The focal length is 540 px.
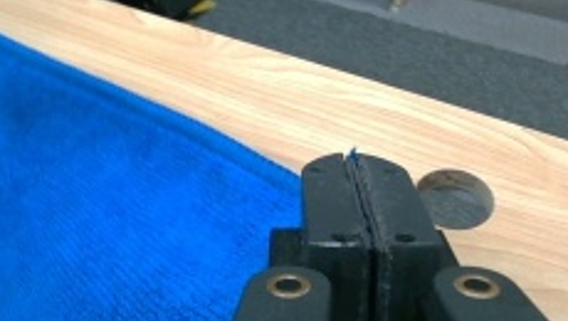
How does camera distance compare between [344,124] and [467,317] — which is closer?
[467,317]

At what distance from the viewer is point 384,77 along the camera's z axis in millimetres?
1345

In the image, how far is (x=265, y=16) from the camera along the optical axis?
1606mm

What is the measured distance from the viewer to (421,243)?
0.08 meters

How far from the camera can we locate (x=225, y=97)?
427 millimetres

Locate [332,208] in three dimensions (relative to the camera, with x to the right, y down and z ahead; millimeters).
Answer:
(8, 8, 87)

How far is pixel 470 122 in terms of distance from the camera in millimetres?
381

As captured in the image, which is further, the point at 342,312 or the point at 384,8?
the point at 384,8

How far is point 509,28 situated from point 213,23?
840mm

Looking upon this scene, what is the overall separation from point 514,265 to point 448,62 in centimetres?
114.3

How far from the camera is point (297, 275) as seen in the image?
0.232 feet

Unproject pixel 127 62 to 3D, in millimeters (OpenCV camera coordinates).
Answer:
(-137, -86, 475)

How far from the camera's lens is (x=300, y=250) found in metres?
0.08

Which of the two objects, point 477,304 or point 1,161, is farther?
point 1,161

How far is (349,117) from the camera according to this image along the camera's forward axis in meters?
0.40

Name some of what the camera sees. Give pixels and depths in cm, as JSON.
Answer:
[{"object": "cloth", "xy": [30, 203], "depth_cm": 19.6}]

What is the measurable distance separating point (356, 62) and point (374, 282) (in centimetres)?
136.0

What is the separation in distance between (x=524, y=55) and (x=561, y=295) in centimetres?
121.2
